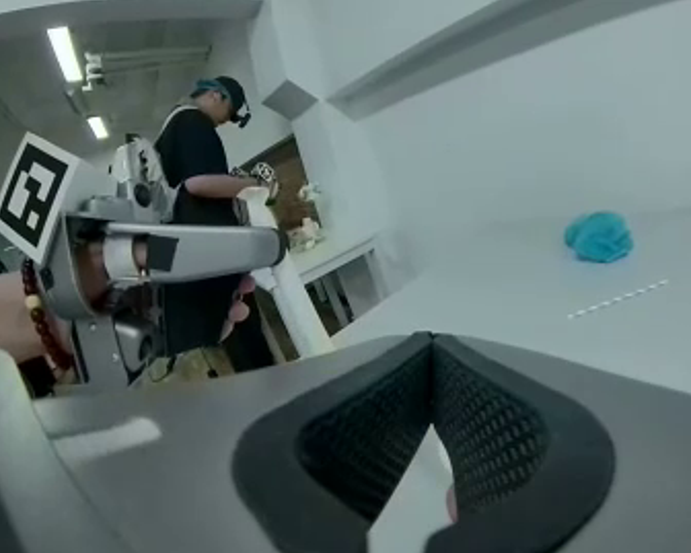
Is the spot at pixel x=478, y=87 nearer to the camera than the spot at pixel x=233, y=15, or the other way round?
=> spot at pixel x=478, y=87
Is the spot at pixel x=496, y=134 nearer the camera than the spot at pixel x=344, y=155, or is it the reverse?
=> spot at pixel x=496, y=134
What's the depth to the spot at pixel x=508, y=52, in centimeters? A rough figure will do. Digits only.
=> 75
